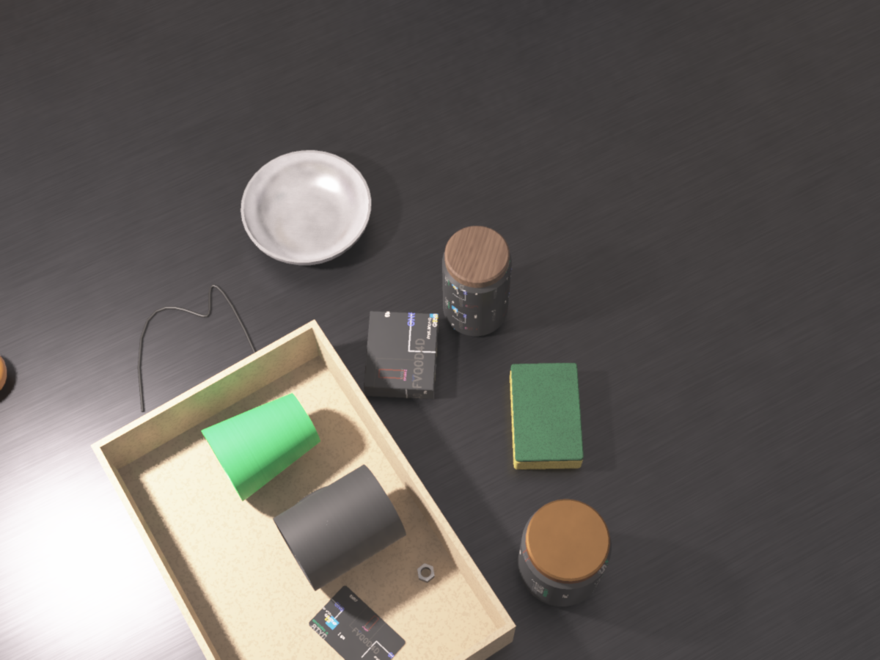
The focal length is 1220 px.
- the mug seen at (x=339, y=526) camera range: 1.17 m.
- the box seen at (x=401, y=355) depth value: 1.32 m.
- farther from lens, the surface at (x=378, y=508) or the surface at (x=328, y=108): The surface at (x=328, y=108).
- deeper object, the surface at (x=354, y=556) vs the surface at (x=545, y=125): The surface at (x=545, y=125).
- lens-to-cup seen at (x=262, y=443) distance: 1.22 m.
